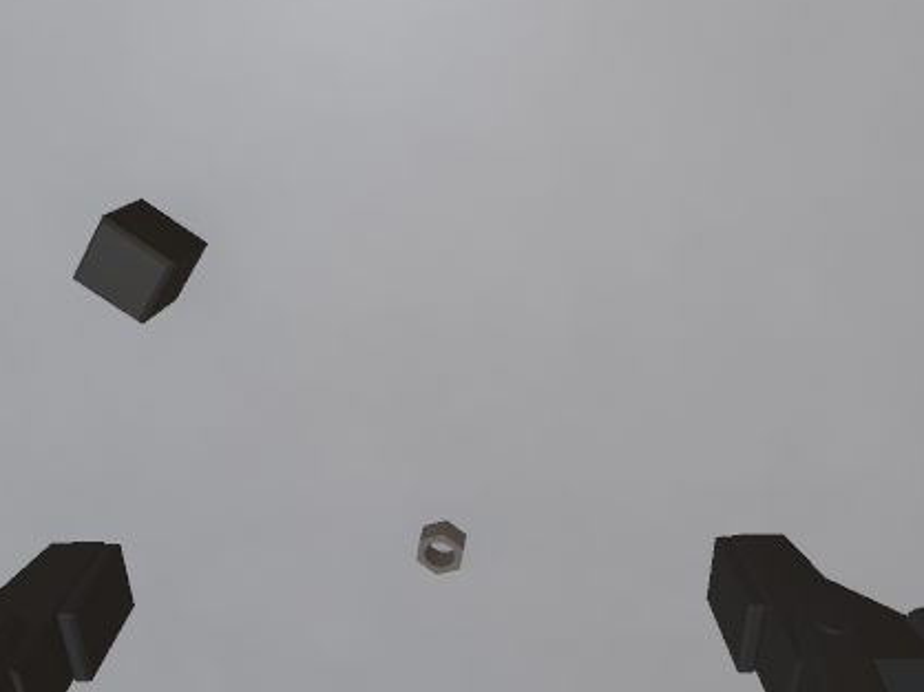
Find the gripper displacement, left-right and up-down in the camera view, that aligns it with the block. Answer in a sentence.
Depth aside, aligning with the block needs a move of 0.088 m to the left and 0.011 m up.

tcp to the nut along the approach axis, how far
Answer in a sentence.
In the pointing direction, the distance still to close between the jaws and the nut is 0.133 m.

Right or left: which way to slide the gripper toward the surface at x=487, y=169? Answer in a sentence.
The surface at x=487, y=169 lies to the gripper's right.

